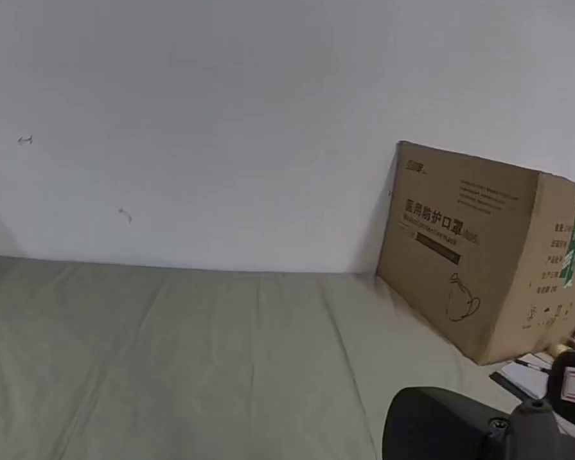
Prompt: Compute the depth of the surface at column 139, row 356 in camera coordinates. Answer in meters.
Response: 0.669 meters

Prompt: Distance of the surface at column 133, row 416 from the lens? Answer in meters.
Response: 0.515 meters

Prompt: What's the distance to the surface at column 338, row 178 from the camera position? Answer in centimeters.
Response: 124.1 centimeters

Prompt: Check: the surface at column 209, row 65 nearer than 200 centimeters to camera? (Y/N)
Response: Y

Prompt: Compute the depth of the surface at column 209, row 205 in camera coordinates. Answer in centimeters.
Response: 112.1 centimeters

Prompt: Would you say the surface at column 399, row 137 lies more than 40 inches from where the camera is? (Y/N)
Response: Y

